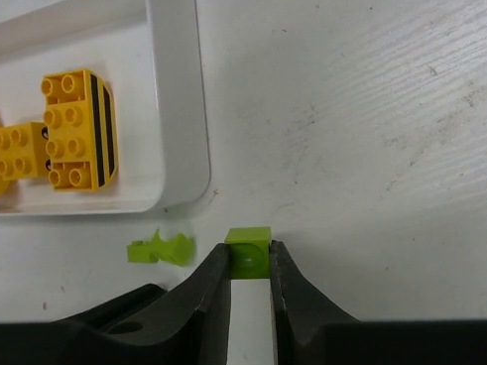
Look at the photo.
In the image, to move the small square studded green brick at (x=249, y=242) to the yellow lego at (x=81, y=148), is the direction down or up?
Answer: up
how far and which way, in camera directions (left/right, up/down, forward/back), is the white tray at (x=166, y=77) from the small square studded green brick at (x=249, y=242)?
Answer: left 37 millimeters, up 68 millimeters and forward 27 millimeters
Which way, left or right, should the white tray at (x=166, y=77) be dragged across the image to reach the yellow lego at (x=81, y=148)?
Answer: left
